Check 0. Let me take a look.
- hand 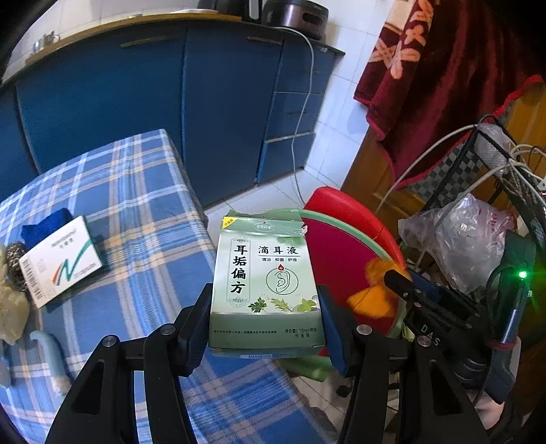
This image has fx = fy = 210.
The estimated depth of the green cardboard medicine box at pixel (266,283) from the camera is 0.11 metres.
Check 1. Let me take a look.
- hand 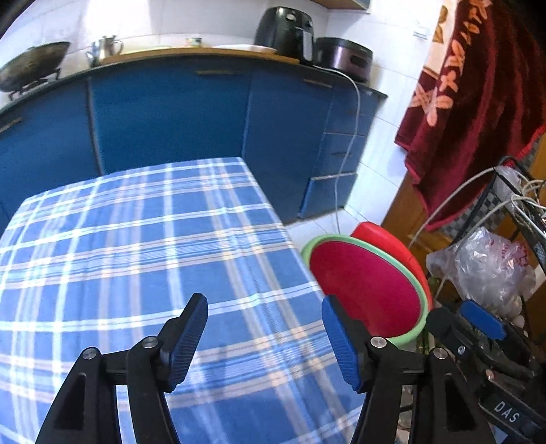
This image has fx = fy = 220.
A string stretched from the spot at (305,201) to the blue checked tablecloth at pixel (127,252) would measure 0.99 metres.
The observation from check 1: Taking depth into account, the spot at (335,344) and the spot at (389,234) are 0.46 metres apart.
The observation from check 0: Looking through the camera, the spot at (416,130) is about 0.58 metres away.
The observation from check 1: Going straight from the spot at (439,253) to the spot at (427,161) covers 0.38 metres.
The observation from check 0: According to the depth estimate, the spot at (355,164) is 0.98 metres from the camera.
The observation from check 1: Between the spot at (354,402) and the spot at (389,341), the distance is 0.15 metres.
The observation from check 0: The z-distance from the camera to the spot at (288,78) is 0.70 metres.
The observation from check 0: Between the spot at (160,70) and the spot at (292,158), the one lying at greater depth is the spot at (292,158).
